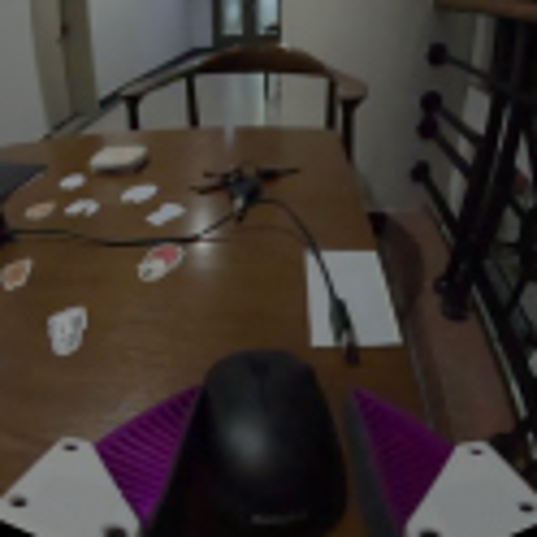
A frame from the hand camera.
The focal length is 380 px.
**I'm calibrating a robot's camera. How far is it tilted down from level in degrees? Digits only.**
39

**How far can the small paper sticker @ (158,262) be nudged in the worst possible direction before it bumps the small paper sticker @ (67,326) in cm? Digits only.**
5.2

